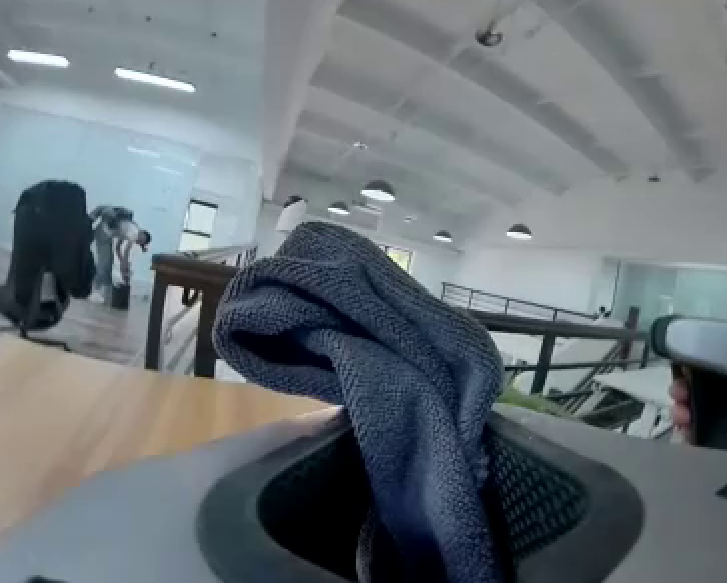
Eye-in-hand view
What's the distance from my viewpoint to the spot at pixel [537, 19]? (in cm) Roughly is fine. 170 centimetres
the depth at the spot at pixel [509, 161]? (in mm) 4412 millimetres
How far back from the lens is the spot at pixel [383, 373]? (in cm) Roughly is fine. 9 centimetres
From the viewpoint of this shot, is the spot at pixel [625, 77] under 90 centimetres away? no
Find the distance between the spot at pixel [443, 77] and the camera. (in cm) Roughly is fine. 309 centimetres
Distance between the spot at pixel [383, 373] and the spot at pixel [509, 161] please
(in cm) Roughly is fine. 543 centimetres
